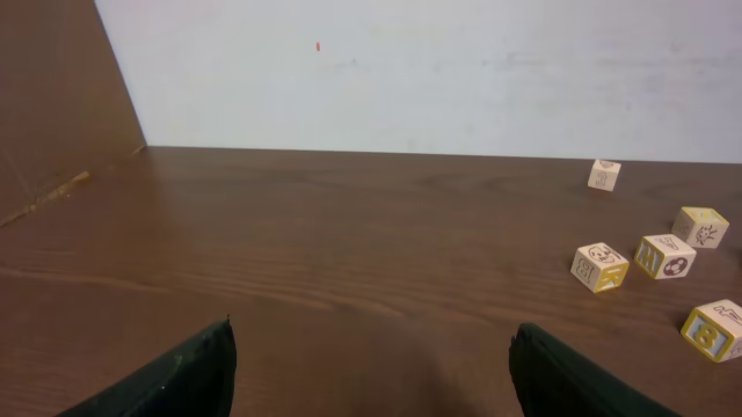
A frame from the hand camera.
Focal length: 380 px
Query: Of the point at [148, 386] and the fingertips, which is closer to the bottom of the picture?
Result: the point at [148, 386]
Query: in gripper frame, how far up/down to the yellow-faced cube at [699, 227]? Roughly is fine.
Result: 4 inches down
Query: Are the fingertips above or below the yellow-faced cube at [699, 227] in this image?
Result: below
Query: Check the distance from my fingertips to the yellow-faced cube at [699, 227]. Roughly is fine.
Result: ~17 inches
